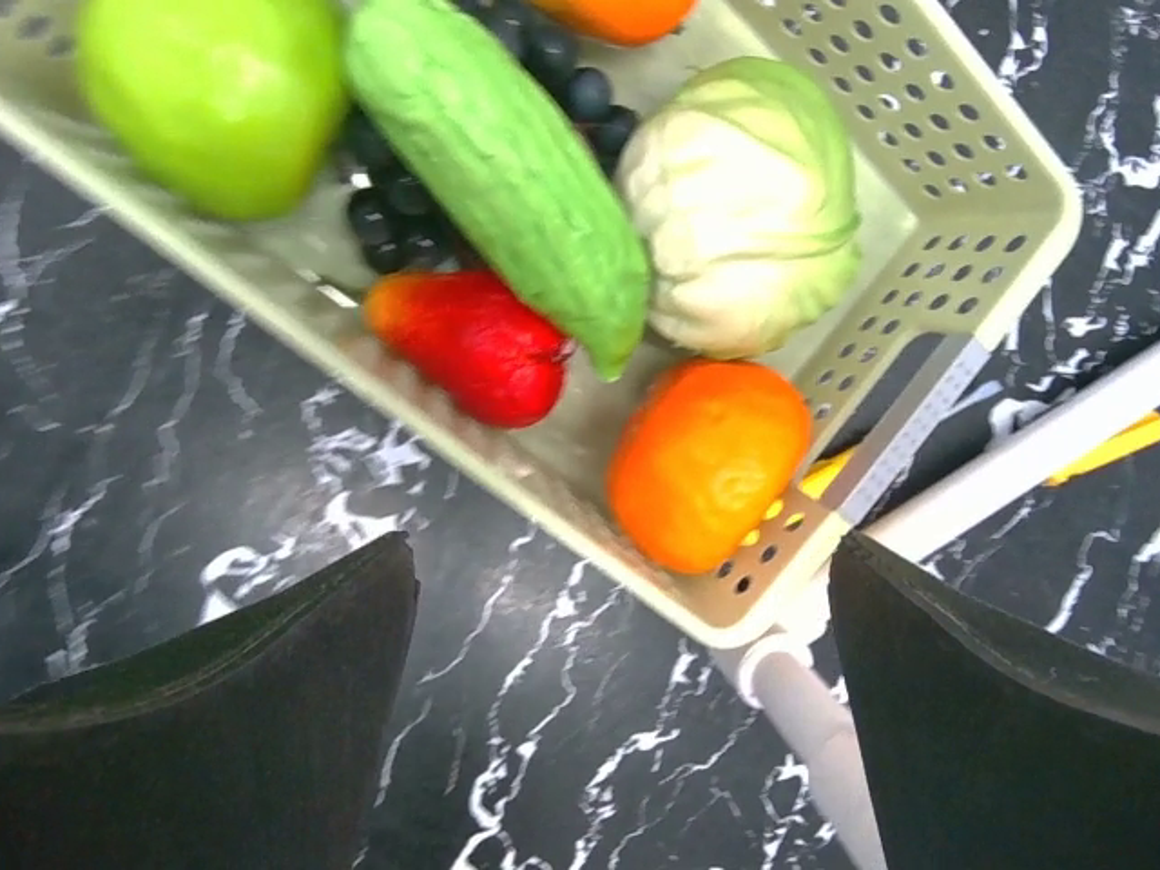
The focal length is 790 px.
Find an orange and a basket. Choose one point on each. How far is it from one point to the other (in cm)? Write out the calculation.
Orange: at (716, 434), depth ≈ 26.6 cm
Basket: at (966, 194), depth ≈ 30.9 cm
Difference in the image plane ≈ 14.1 cm
Depth difference = 30.9 − 26.6 = 4.3 cm
Straight-line distance = √(difference in the image plane² + depth difference²) = √(14.1² + 4.3²) = 14.7 cm
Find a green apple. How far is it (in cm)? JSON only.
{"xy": [209, 73], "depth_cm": 20.6}
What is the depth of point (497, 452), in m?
0.269
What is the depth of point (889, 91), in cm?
28.9
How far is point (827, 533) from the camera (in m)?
0.275
